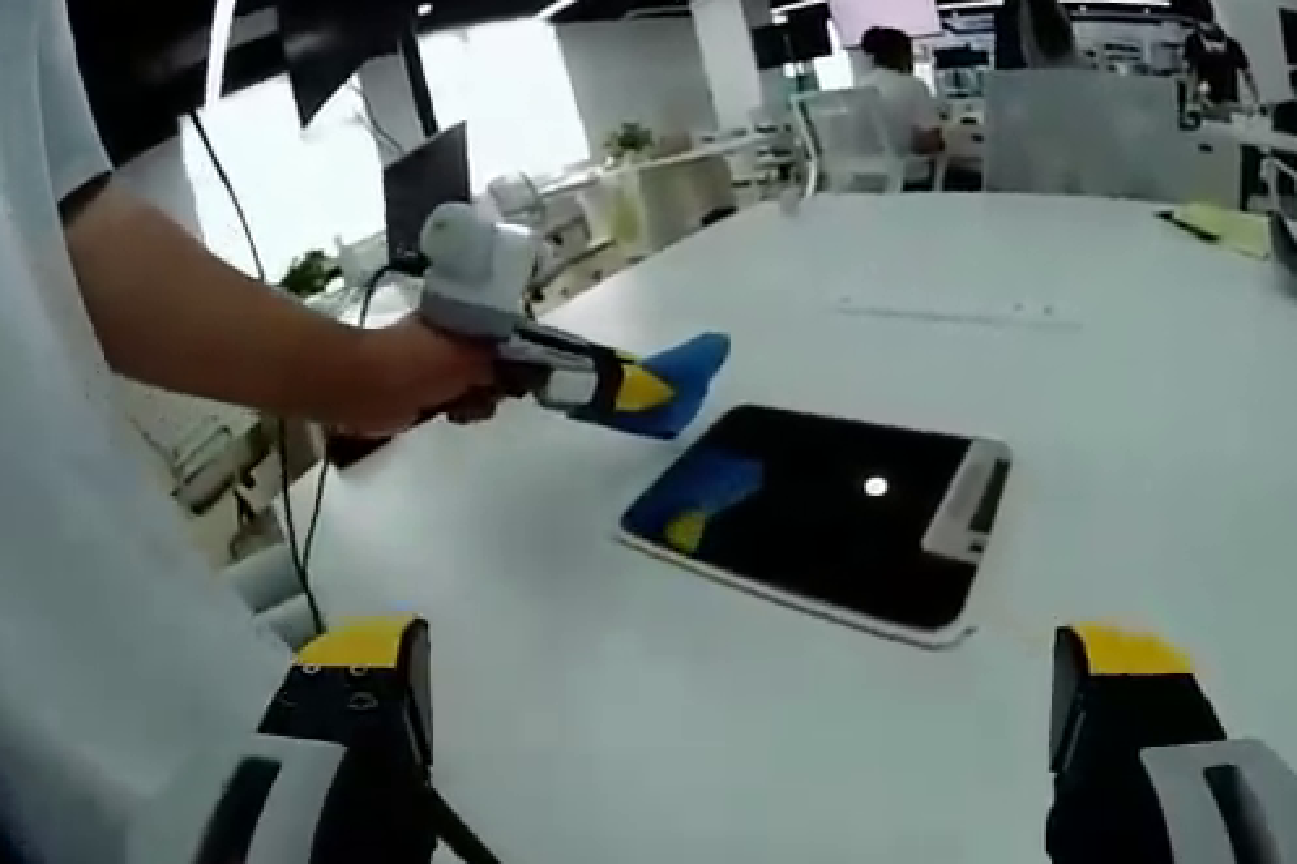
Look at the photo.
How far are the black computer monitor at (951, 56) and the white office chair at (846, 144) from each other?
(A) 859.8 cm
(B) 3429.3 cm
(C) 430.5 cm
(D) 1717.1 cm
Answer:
C
